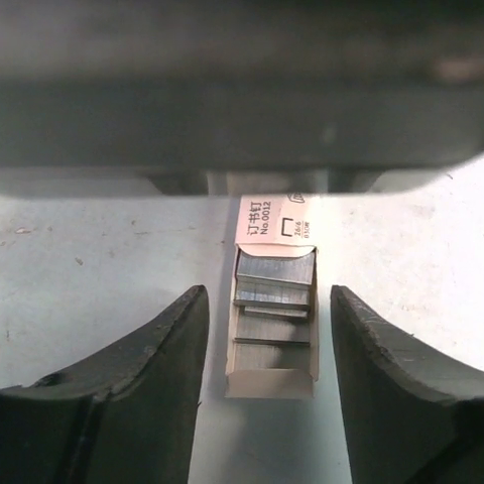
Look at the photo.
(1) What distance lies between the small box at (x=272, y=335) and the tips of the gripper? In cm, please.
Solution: ~1.6 cm
